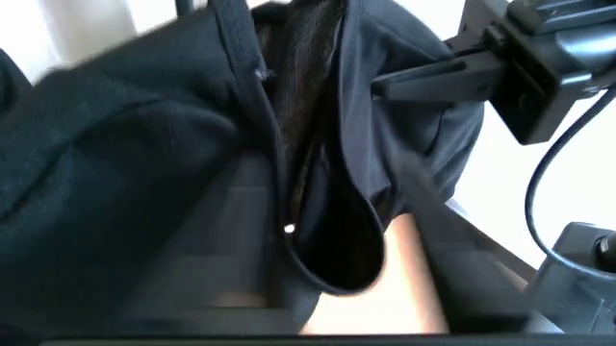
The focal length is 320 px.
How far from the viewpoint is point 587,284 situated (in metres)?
0.400

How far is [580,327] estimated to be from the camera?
1.191 feet

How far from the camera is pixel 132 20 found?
51.0 cm

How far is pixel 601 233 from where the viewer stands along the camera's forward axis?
1.470 ft
